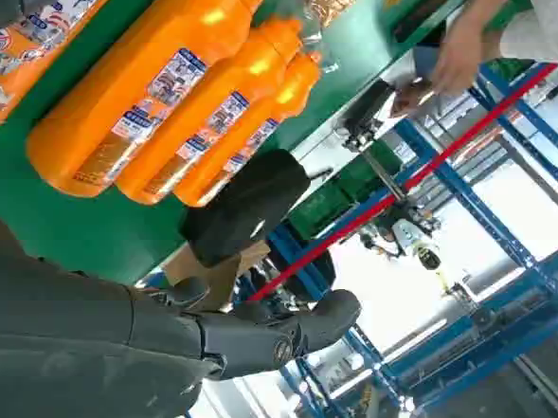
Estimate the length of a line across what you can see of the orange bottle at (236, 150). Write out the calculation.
Physical span ≈ 27.0 cm
Endpoints: (188, 204), (317, 63)
Span in the image = √((317 - 188)² + (204 - 63)²) = 191 px
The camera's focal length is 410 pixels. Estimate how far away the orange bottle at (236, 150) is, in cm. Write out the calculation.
Depth = focal length · physical span / span in the image = 410 · 27.0 / 191 = 58.0 cm
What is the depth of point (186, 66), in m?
0.361
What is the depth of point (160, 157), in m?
0.471
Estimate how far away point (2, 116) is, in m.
0.275
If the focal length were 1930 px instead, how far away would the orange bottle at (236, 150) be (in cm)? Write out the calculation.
Depth = focal length · physical span / span in the image = 1930 · 27.0 / 191 = 272.8 cm
